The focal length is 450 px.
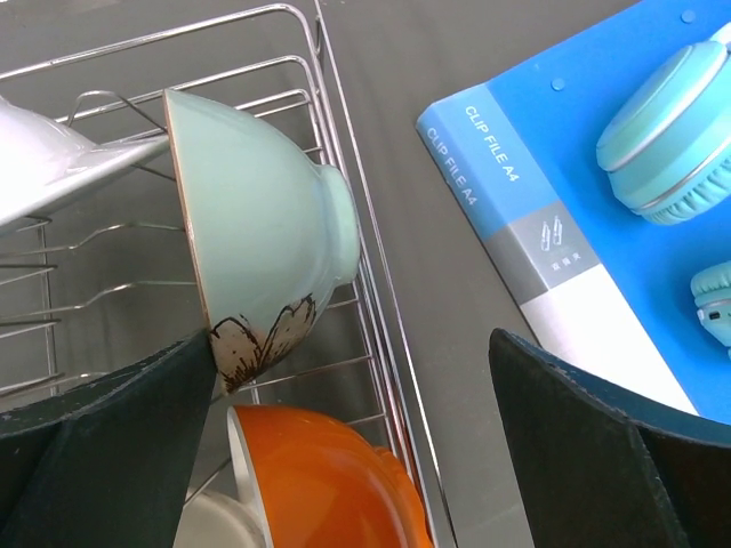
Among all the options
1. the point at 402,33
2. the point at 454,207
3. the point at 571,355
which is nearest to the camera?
the point at 571,355

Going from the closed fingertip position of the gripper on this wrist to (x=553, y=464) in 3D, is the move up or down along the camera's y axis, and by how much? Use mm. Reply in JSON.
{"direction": "down", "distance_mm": 22}

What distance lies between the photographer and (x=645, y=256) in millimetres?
241

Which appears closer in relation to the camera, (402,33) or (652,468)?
(652,468)

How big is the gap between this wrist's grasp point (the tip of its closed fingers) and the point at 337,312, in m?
0.112

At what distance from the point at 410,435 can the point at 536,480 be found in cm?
13.3

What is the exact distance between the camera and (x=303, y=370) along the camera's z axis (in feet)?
0.837

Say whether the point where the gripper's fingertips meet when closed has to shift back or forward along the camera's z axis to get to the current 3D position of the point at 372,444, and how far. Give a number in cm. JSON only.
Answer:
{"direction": "forward", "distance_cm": 9.5}

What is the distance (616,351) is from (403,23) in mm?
240

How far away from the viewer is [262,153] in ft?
0.447

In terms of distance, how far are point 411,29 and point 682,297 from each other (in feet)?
0.753

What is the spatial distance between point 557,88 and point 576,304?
130 mm

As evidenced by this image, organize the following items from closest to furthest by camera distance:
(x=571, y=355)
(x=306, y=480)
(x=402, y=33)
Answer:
1. (x=306, y=480)
2. (x=571, y=355)
3. (x=402, y=33)

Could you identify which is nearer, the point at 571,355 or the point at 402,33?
the point at 571,355

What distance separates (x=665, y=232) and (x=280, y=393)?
0.231 metres

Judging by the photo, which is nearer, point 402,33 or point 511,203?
point 511,203

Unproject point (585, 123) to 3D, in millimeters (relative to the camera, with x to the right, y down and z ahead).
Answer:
(128, -90, 259)

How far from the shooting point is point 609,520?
79 millimetres

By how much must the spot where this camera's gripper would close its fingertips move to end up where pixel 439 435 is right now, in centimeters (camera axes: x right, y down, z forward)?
(4.4, 6.6, 9.3)

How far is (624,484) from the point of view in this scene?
7.4cm

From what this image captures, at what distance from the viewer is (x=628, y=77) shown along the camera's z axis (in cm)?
26.3

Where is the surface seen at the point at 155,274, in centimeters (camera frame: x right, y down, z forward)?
(-12.9, -0.2, 27.3)

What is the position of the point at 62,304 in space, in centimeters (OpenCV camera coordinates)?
(-18.9, 1.6, 27.5)

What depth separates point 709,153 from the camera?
18.1 centimetres

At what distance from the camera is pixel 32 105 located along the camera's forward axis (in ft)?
1.005

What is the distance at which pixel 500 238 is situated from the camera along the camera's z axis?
0.814 feet

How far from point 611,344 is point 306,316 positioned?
17.0 centimetres
